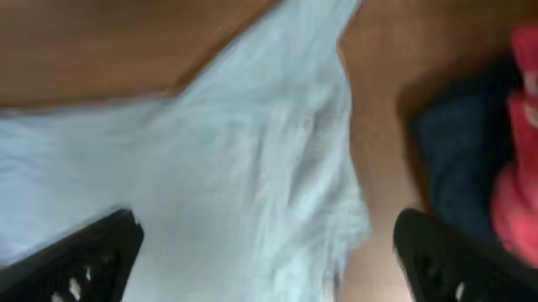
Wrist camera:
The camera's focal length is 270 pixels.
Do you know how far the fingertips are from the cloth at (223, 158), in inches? That's about 9.6in.
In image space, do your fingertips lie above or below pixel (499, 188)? The fingertips appear below pixel (499, 188) in the picture.
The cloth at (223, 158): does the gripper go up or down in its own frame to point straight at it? You'd move down.
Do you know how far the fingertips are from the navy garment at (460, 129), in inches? That's about 9.2in.
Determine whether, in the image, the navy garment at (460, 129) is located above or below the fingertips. The navy garment at (460, 129) appears above the fingertips in the image.
